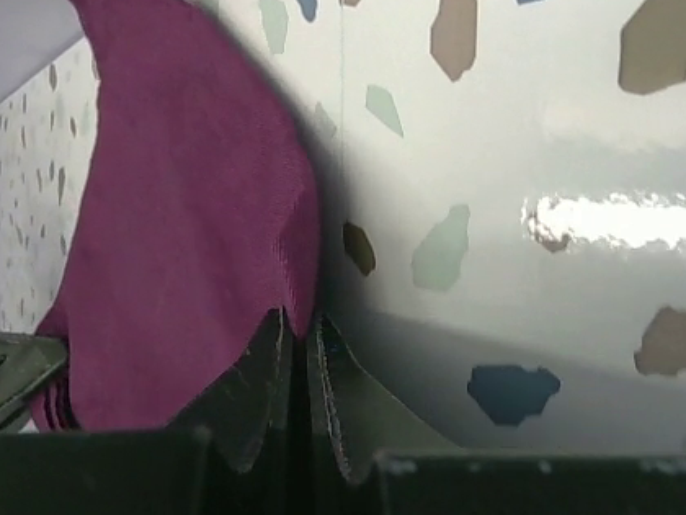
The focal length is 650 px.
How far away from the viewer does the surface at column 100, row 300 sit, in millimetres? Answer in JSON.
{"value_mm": 276}
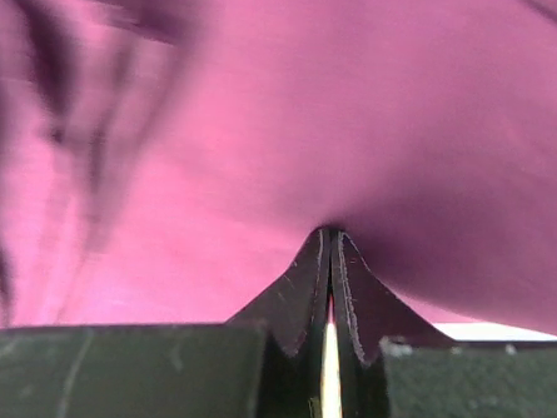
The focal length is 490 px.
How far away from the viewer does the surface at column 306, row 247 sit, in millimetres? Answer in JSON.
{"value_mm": 129}
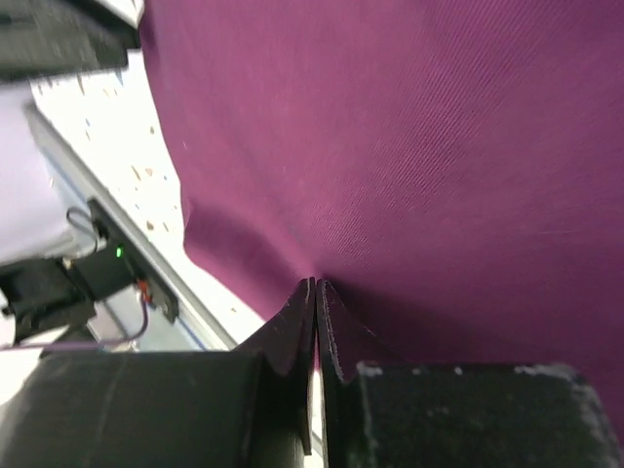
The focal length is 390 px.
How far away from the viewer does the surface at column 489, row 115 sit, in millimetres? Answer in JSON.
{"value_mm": 86}
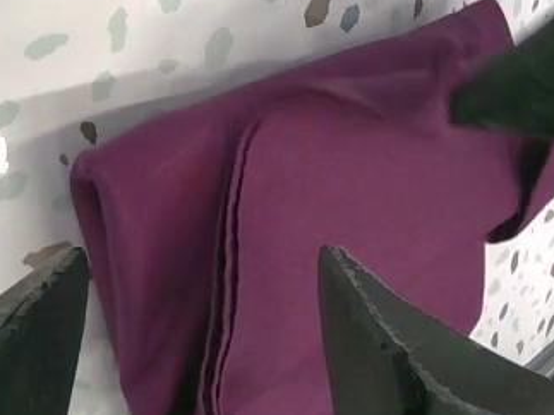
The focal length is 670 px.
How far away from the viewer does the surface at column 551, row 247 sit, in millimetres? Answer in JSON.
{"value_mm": 632}
